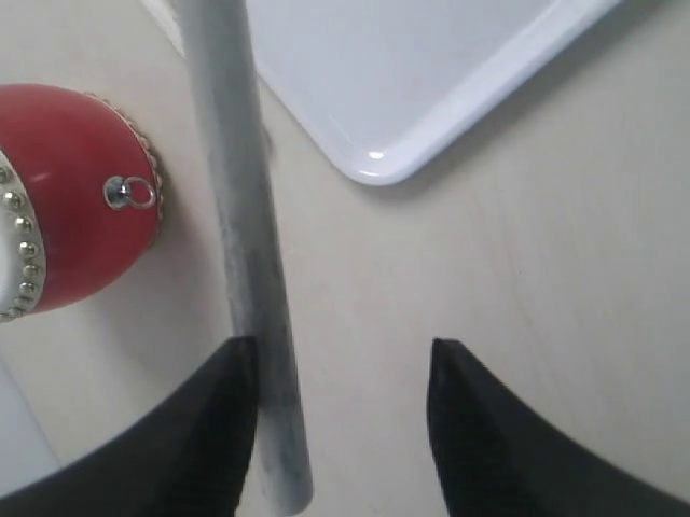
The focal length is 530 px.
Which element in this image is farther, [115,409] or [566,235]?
[115,409]

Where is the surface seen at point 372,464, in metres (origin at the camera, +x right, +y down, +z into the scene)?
(0.020, 0.157, 0.365)

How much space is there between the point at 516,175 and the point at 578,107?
3.9cm

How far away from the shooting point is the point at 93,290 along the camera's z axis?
0.319 meters

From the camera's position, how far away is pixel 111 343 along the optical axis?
438mm

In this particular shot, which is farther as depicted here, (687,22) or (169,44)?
(169,44)

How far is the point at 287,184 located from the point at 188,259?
10.4 centimetres

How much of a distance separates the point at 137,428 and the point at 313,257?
24.3 cm

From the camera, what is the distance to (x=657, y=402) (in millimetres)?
266

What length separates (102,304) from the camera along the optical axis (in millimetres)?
424

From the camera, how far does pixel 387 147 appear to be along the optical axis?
0.273 meters

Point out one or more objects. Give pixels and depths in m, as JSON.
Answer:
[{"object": "red drum", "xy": [65, 206], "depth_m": 0.275}, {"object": "white tray", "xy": [431, 65], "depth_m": 0.250}]

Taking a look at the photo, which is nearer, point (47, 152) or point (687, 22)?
point (687, 22)

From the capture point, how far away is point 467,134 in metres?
0.257

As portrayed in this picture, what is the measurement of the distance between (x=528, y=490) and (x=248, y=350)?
0.197 feet

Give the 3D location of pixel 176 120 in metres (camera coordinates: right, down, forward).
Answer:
(-0.102, -0.070, 0.325)

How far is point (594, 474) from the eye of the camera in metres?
0.069

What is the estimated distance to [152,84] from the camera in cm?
32.2
